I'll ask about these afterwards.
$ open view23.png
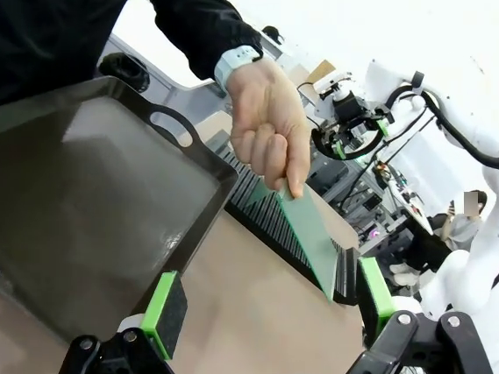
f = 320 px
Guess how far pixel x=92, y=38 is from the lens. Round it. ~36 centimeters
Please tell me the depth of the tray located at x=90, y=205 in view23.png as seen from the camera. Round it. ~34 centimeters
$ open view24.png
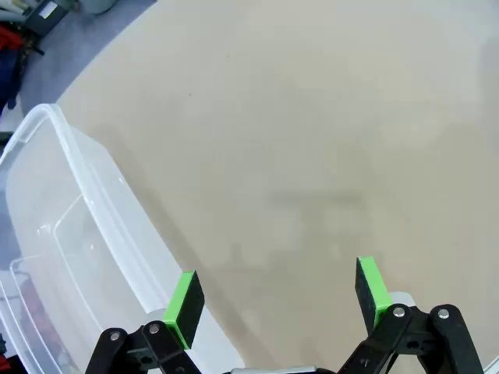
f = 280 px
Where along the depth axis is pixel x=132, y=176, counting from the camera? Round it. ~29 centimeters
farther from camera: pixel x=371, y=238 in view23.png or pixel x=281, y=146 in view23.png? pixel x=371, y=238 in view23.png
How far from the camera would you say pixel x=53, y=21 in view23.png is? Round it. ~28 centimeters
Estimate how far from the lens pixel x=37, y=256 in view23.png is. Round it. ~26 centimeters
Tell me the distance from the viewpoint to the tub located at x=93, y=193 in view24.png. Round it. ~18 centimeters
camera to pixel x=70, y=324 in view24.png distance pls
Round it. ~29 centimeters
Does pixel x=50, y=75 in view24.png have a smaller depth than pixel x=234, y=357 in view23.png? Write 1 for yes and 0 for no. 0
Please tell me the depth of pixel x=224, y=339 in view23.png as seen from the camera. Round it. ~41 centimeters
